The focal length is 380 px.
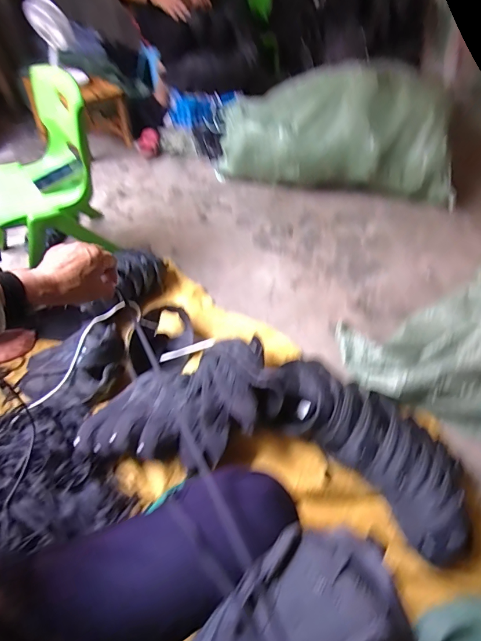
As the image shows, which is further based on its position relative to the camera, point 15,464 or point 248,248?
point 248,248

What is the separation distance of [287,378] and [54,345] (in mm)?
622

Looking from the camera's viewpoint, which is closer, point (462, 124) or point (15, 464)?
point (15, 464)

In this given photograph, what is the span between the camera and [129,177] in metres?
1.63

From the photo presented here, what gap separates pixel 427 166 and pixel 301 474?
124.4 centimetres

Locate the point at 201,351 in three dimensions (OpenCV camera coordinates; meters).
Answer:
(-0.101, 0.081, 0.983)

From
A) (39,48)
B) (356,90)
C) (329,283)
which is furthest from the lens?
(39,48)

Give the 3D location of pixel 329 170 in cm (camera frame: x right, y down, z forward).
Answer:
(34.6, -58.3, 146.6)

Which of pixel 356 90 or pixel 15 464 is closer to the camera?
pixel 15 464

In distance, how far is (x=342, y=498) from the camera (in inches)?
30.38

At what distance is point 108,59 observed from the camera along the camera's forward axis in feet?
6.04

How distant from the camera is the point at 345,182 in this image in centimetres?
151.9

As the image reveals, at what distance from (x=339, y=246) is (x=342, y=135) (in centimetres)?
39.4

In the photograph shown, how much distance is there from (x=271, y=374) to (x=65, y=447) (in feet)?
1.52

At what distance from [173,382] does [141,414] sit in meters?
0.09

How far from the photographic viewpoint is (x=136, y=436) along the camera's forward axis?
747 mm

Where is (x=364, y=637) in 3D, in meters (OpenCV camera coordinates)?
(0.088, 0.225, 0.268)

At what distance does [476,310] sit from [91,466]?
3.328 feet

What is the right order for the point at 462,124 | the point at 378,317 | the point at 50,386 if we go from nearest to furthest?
the point at 50,386, the point at 378,317, the point at 462,124

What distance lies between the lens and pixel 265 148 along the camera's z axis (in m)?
1.50

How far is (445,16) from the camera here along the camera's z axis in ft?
6.83

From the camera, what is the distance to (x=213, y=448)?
76.8cm

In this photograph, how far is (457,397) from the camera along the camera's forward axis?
888 millimetres
